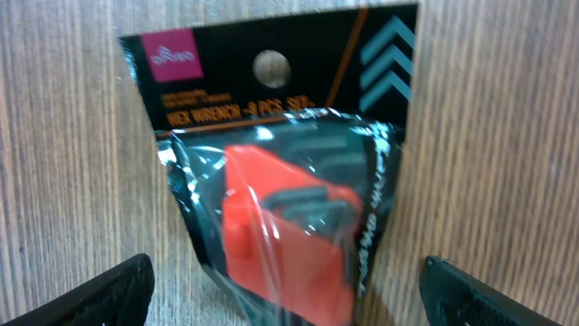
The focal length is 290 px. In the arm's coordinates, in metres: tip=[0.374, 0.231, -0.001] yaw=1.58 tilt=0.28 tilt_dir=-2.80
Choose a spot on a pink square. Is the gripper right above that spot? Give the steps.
Pink square: at (169, 46)
Going straight down, the gripper lands at: (286, 270)
Offset right in the image ≈ -0.033 m
Offset up in the image ≈ 0.068 m
Image right, in the arm's axes = (cos(yaw), sin(yaw)) = (cos(1.58), sin(1.58)) = (-0.009, 1.000)
Image up, in the arm's axes = (-sin(yaw), cos(yaw)) = (-1.000, -0.009)
Move = offset right × image right + offset up × image up = -0.033 × (-0.009, 1.000) + 0.068 × (-1.000, -0.009) = (-0.068, -0.034) m
Target = tip + move = (0.374, 0.231) + (-0.068, -0.034) = (0.306, 0.197) m
Length of the move = √((-0.068)² + (-0.034)²) = 0.076 m
Lined up (within 0.02 m)? 0.076 ≥ 0.02, so no
